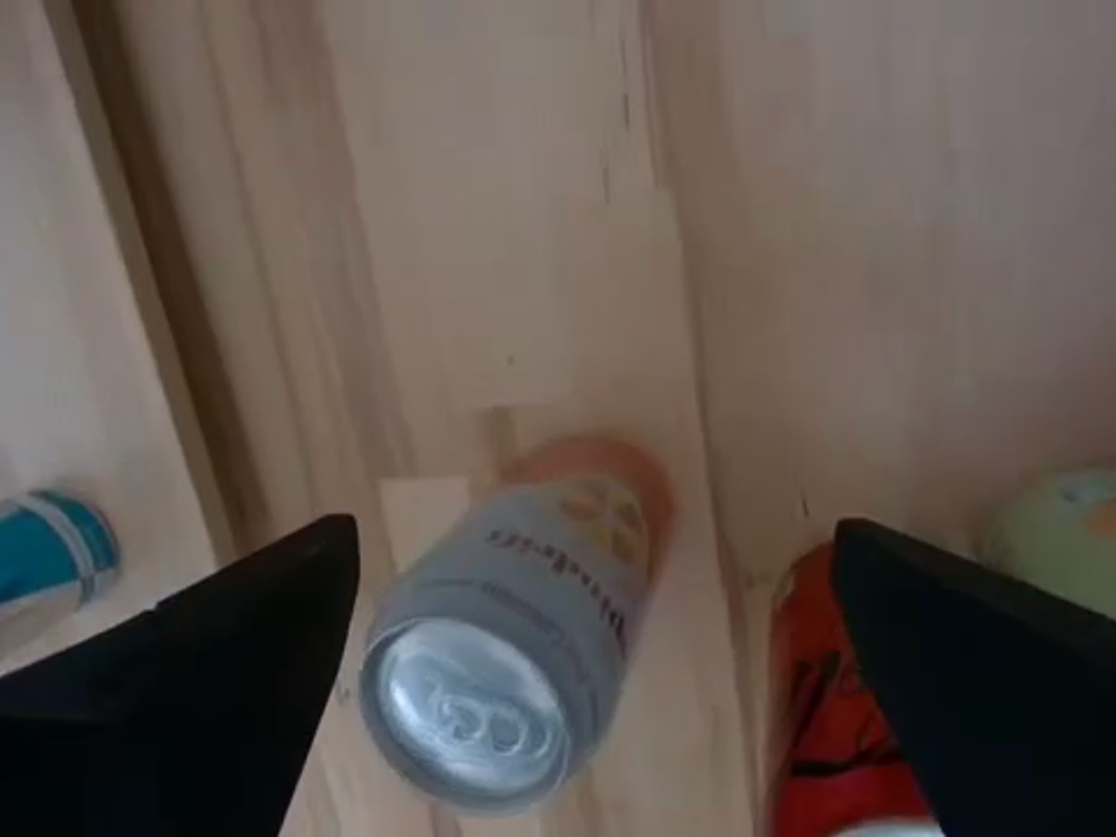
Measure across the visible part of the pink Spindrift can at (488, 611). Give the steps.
Actual size ≈ 6.0 cm
Edge pixels: (396, 584), (628, 652)
Size in the image = √((628 − 396)² + (652 − 584)²) = 242 px
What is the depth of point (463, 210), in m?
0.266
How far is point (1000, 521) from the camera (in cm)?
23.4
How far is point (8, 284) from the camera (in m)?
0.281
